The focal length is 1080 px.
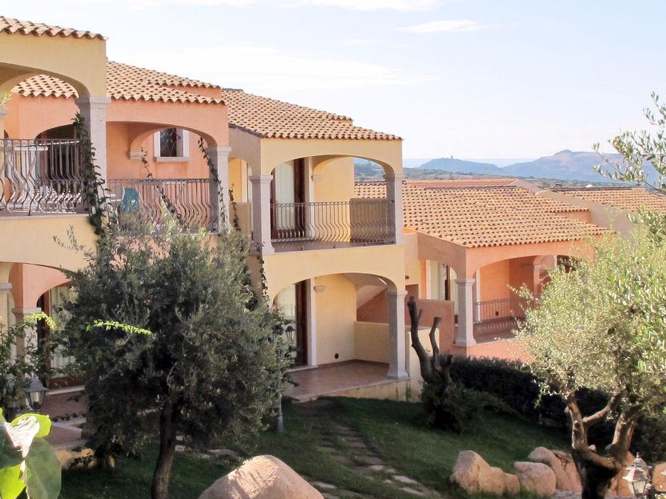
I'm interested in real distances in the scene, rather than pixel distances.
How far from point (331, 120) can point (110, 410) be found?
16.5m

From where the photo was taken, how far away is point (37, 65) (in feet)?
49.2

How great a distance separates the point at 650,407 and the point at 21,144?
30.2 feet

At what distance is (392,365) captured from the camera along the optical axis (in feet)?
84.8

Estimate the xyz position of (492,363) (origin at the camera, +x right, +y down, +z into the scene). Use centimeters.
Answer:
(378, 276, 2714)

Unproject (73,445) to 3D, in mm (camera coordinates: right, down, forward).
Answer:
(-3524, 2681, 14399)

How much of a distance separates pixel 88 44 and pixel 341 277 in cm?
1386

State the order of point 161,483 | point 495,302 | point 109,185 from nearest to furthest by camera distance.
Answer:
1. point 161,483
2. point 109,185
3. point 495,302

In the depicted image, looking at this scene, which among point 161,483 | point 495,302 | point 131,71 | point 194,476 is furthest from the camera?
point 495,302

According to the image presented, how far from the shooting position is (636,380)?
15.1m

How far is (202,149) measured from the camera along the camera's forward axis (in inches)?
934

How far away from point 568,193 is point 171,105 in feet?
77.4

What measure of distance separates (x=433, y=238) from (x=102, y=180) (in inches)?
631

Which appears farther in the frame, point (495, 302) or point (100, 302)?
point (495, 302)

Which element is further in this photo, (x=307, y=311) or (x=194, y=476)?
(x=307, y=311)

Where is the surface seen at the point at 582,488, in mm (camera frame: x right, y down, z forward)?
(3721, 3629, 17239)

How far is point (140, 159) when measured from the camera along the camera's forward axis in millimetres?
23178

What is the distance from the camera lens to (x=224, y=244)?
42.7 ft

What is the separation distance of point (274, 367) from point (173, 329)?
4.37 ft

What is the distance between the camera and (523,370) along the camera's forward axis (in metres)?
26.6

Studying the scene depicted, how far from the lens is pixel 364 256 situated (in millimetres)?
24912

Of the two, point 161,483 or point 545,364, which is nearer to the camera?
point 161,483

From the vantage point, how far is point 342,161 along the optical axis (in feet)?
93.7
